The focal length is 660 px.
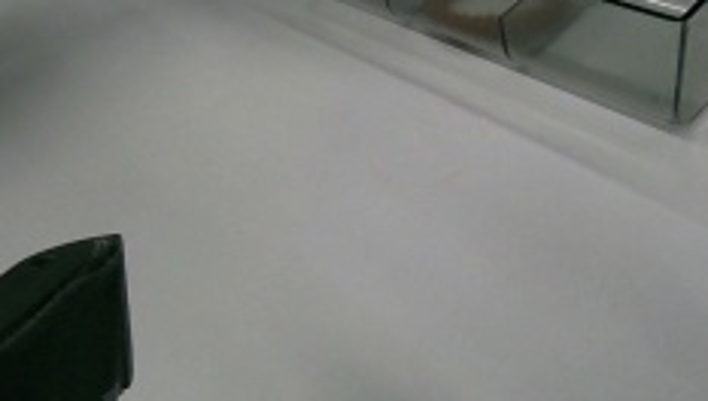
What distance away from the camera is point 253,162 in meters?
0.24

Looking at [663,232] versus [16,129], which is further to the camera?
[16,129]

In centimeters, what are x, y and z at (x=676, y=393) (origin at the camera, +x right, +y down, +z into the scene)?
(7.3, 4.4, 14.5)

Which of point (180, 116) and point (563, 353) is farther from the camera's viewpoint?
point (180, 116)

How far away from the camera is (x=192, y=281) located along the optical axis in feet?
0.70

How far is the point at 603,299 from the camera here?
16.5 centimetres

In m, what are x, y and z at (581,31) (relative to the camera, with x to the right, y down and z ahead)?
(0.064, -0.048, 0.184)

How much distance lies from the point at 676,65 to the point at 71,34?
295 mm

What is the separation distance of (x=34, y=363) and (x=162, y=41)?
26.9 cm

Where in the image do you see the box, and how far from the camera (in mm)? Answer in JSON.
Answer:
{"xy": [645, 37], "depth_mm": 167}

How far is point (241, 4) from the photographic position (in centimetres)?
31.2

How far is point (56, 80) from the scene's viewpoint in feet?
1.05

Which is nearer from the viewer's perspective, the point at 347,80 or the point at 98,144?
the point at 347,80

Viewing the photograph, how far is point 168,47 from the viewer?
307 mm

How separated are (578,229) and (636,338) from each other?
3.5 centimetres

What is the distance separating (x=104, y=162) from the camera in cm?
26.7

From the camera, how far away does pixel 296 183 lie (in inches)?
8.87

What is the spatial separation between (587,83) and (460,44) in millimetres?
57
